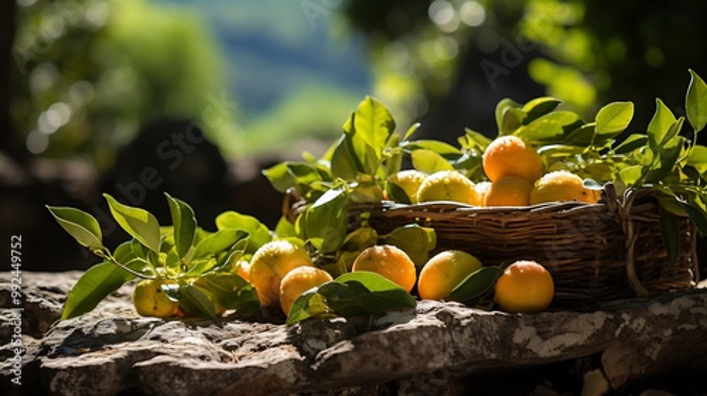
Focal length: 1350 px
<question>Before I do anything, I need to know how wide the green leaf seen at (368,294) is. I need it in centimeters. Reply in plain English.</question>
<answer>Looks like 4cm.</answer>
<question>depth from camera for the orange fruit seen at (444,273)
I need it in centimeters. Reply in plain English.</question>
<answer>It's 137cm away.</answer>
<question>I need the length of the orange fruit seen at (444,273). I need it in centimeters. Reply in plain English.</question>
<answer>I'd put the orange fruit seen at (444,273) at 7cm.</answer>
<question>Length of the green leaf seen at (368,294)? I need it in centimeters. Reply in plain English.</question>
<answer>Roughly 9cm.</answer>
